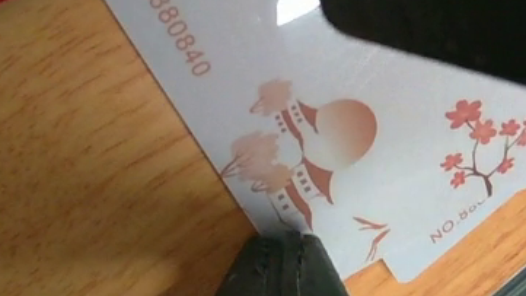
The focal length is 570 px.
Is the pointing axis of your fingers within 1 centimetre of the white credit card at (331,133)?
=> Nope.
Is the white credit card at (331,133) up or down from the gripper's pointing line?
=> Up.
